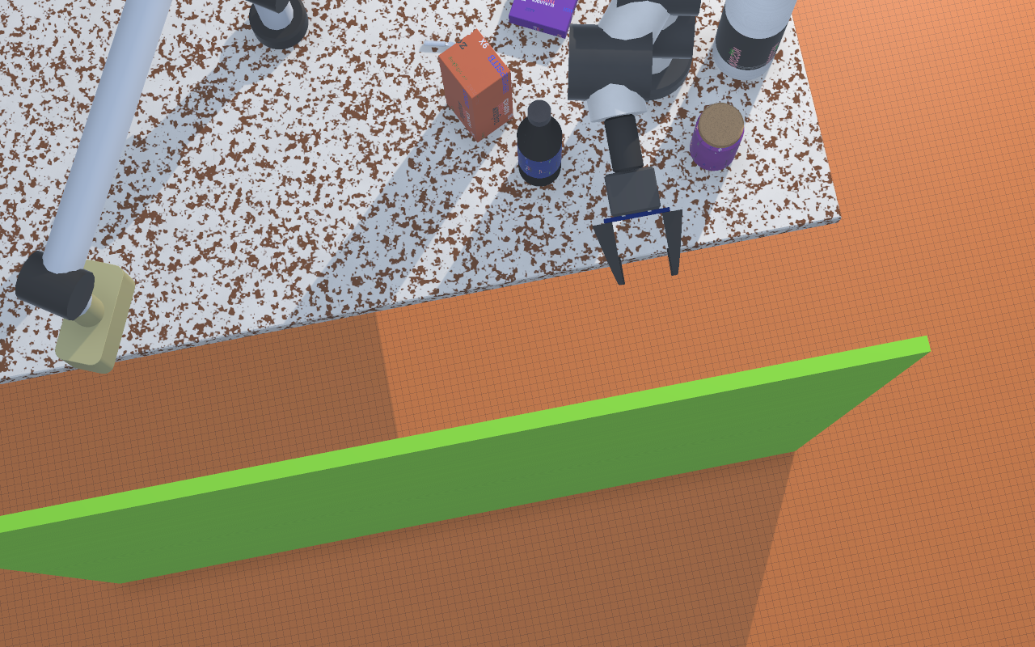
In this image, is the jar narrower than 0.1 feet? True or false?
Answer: False.
